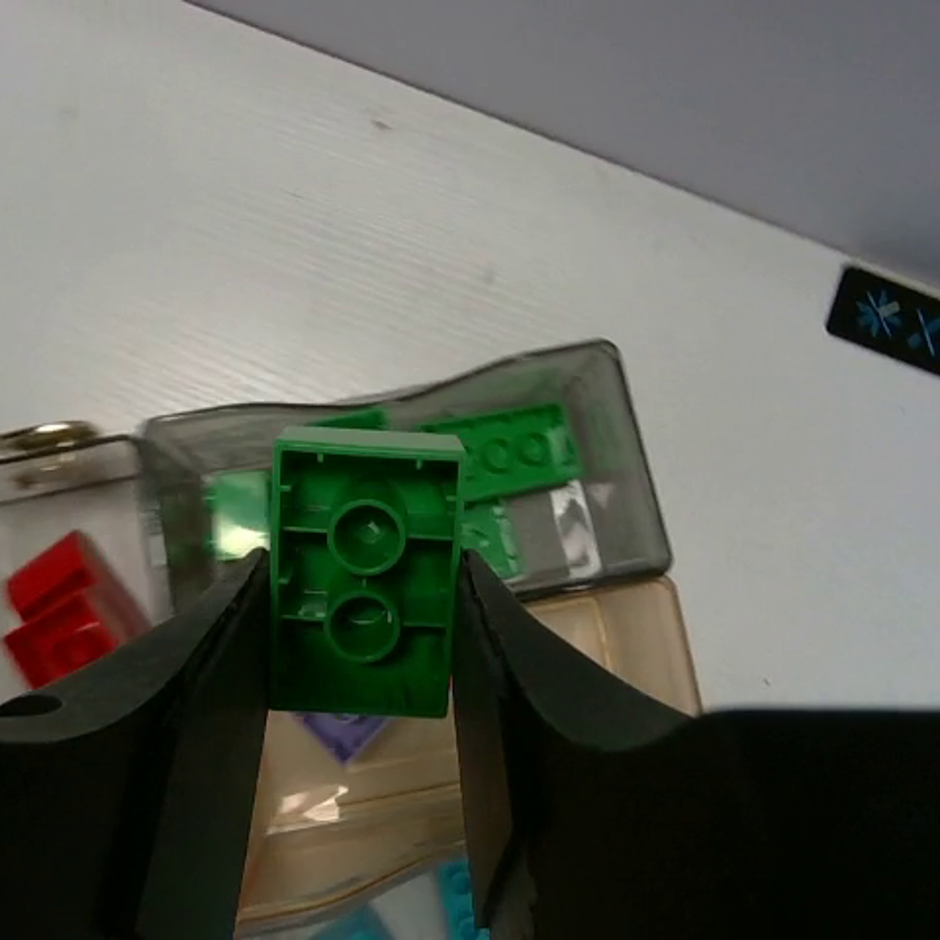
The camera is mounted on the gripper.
Input: Tell the distance of the fingers tips to the green brick @ x=365, y=500.
Output: Roughly 2.7cm.
